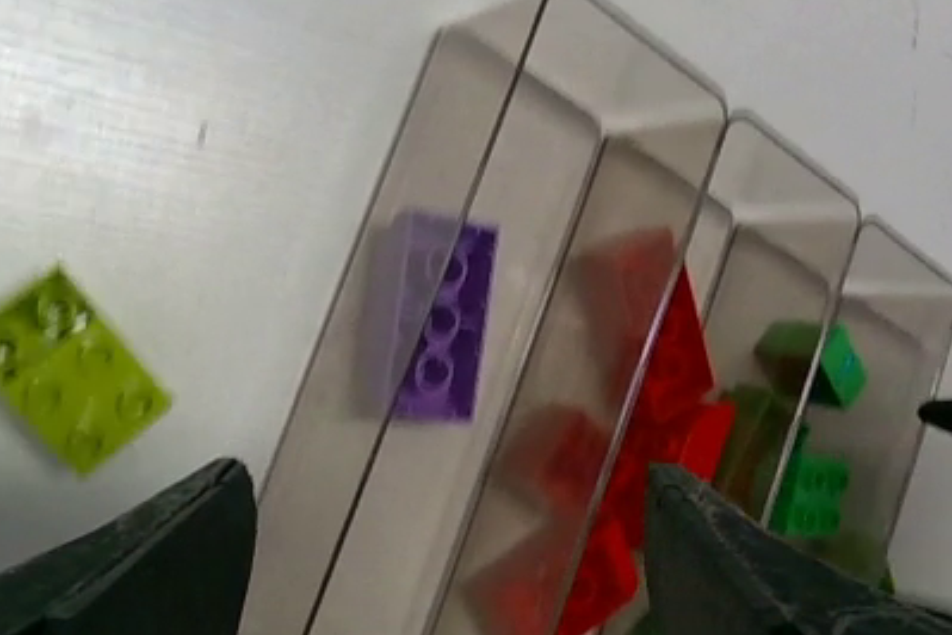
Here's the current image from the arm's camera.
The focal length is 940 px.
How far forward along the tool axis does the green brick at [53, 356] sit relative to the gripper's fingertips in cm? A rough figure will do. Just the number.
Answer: 7
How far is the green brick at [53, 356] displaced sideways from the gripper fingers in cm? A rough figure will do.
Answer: 10 to the left
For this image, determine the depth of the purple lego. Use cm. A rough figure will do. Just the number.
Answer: 29
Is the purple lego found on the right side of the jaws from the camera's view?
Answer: No.
